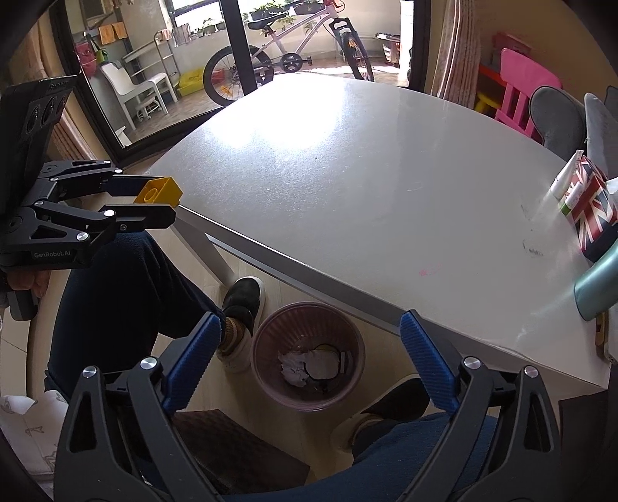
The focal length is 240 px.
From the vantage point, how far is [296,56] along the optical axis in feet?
3.867

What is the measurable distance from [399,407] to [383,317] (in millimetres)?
397

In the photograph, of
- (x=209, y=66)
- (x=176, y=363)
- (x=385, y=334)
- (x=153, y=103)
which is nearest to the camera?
(x=176, y=363)

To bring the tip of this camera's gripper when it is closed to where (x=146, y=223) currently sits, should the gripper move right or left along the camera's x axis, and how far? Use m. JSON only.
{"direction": "left", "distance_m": 0.107}

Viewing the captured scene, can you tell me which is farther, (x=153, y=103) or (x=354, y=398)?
(x=153, y=103)

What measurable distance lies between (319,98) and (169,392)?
0.540 metres

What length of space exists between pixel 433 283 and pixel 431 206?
9.9 cm

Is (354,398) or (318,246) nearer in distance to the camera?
(318,246)

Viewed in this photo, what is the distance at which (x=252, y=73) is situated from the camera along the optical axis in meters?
1.060

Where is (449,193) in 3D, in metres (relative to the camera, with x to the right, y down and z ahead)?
(0.175, -0.071, 0.256)

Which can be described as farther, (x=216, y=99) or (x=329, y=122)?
(x=216, y=99)

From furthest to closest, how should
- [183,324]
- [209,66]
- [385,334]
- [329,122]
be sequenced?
[209,66], [385,334], [329,122], [183,324]

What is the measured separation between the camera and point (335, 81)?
0.502 m

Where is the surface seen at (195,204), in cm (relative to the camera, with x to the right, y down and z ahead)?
(-15.4, -6.1, 29.0)

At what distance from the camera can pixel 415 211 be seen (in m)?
0.245

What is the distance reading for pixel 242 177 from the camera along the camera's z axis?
308 millimetres

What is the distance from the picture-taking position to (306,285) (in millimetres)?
244

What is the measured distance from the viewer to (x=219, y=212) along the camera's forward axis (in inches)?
10.86

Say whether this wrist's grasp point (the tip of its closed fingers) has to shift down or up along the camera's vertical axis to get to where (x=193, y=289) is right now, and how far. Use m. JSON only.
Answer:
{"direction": "down", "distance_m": 0.030}

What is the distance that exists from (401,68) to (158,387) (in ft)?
9.219

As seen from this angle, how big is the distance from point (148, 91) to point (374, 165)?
2884mm

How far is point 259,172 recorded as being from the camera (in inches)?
12.16

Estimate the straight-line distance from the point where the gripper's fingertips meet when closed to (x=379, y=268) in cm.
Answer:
10.8

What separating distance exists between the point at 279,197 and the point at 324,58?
112.90 inches

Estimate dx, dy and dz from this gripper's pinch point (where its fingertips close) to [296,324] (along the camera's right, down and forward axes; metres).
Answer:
(-0.031, 0.132, 0.391)

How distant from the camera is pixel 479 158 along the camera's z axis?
293 mm

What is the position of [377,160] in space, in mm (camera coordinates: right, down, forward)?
(92, -122, 298)
